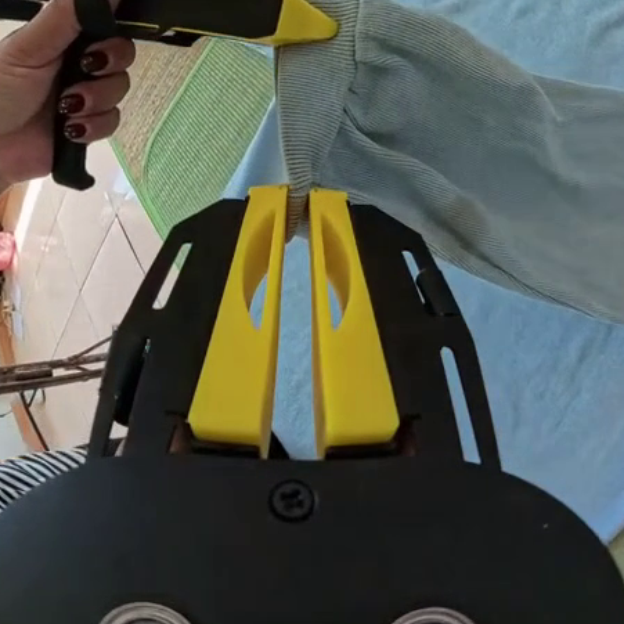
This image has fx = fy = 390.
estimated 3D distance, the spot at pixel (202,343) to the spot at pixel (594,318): 37.3 centimetres.
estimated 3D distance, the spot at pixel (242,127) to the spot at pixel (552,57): 41.3 centimetres.
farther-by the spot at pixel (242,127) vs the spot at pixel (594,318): 18.6 centimetres.
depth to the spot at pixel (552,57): 28.3 centimetres.
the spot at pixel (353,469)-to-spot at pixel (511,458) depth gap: 32.1 centimetres.
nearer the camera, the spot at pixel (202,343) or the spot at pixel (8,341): The spot at pixel (202,343).
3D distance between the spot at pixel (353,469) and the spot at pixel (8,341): 429.3 centimetres.
